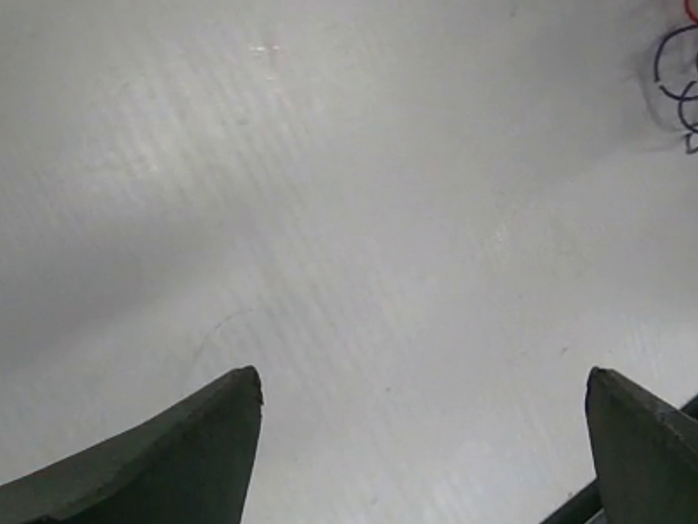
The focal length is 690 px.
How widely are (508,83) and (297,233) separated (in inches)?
3.90

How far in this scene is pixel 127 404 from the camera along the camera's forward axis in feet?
0.722

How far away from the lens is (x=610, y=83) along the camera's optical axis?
0.278 meters

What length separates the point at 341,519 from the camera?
25.7 cm

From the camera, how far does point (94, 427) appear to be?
21.7 centimetres

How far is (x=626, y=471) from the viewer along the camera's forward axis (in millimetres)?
117

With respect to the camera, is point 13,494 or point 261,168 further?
point 261,168

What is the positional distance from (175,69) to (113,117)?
23 mm

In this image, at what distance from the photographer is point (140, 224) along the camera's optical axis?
0.704 feet

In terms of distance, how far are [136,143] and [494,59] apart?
12.9 cm

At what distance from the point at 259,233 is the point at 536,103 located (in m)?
0.119

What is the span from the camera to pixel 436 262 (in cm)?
25.7

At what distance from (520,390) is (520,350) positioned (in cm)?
1.8

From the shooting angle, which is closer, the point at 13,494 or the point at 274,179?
the point at 13,494

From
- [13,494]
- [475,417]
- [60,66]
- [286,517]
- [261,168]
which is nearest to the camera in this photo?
[13,494]

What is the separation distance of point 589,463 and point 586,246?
0.102m

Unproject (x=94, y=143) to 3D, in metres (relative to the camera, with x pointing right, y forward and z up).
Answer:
(-0.071, 0.207, 0.033)

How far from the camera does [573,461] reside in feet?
0.987

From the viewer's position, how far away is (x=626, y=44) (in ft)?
0.914

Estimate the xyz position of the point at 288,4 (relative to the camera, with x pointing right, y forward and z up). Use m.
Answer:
(-0.018, 0.223, 0.080)

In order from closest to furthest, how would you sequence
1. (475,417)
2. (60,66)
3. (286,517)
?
1. (60,66)
2. (286,517)
3. (475,417)

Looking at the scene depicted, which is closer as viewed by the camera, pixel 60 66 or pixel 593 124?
pixel 60 66

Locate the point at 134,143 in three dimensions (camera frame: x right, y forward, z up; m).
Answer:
(-0.061, 0.211, 0.034)
